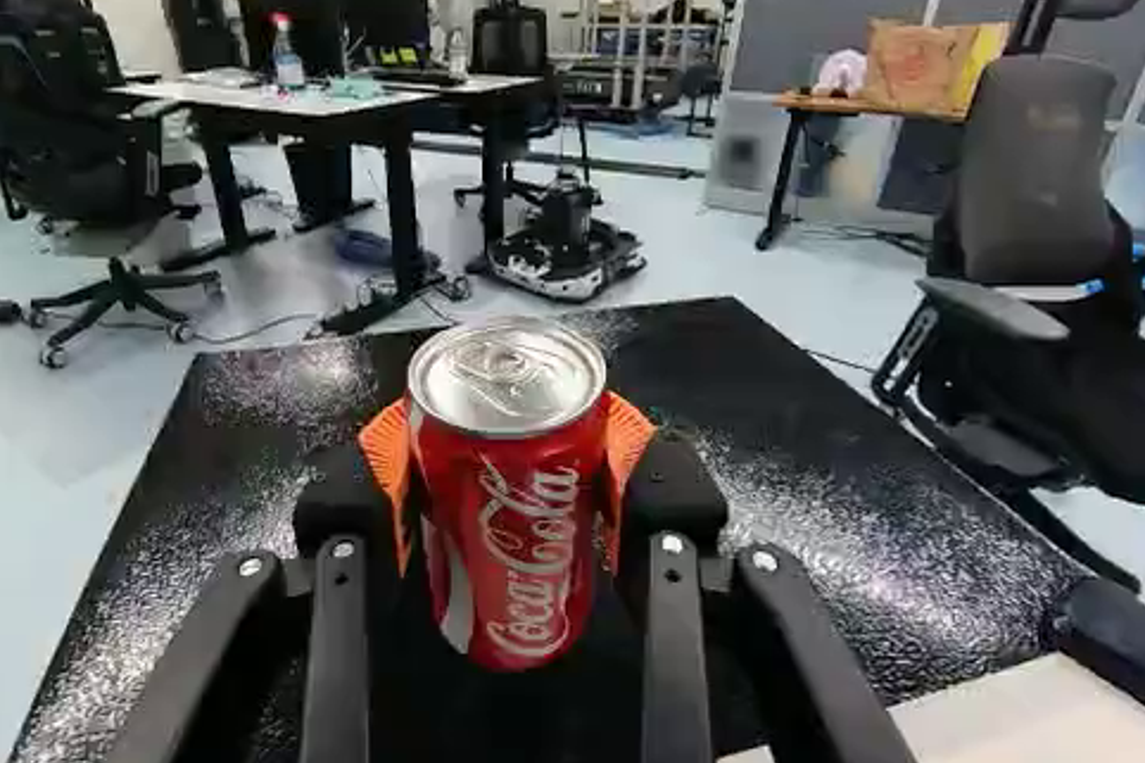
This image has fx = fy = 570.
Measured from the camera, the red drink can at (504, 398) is fifteen centimetres away.
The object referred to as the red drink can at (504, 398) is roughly eleven centimetres long.
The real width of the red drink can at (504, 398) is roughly five centimetres.
